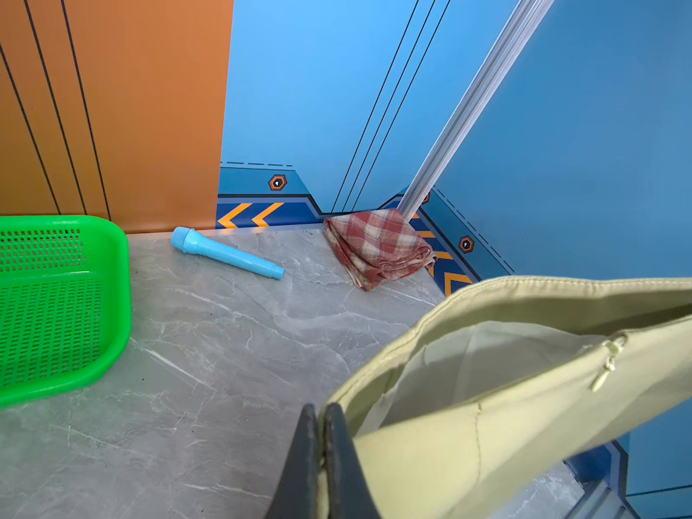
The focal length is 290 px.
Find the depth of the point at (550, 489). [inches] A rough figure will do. ~23 inches
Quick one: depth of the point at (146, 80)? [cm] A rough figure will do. ~42 centimetres
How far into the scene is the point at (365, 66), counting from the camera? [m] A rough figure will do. ~0.57 metres
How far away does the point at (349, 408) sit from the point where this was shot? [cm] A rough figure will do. ~11 centimetres
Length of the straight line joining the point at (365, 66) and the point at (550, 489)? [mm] ~825 millimetres
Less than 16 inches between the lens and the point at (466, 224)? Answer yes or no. no
